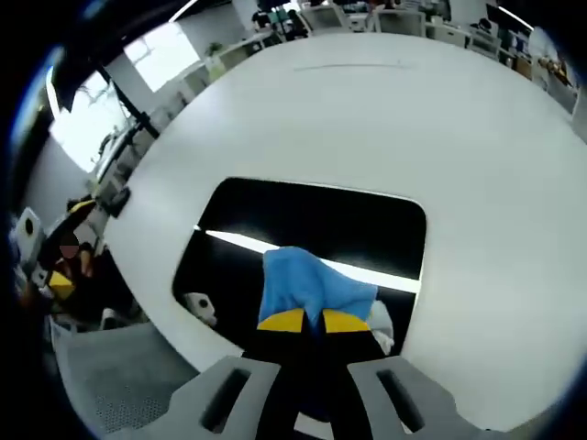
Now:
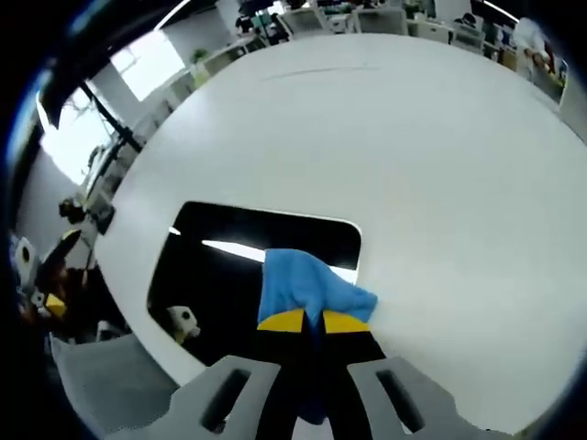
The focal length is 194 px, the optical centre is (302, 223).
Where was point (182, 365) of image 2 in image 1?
[205, 353]
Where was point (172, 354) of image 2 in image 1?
[196, 341]
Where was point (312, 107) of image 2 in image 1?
[345, 97]
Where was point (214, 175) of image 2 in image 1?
[248, 154]
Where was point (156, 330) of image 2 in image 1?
[177, 316]
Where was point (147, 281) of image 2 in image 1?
[167, 263]
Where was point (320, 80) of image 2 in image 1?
[347, 74]
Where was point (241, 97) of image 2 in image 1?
[267, 86]
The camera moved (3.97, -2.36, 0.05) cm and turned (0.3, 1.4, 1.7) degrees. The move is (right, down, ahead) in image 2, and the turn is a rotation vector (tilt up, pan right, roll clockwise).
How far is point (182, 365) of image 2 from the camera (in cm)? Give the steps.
Same point in image 1: (205, 353)
Lens distortion: too large to triangulate
Depth ~ 13.3 cm
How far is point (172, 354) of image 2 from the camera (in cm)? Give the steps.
Same point in image 1: (196, 341)
Lens distortion: too large to triangulate
Depth ~ 14.0 cm
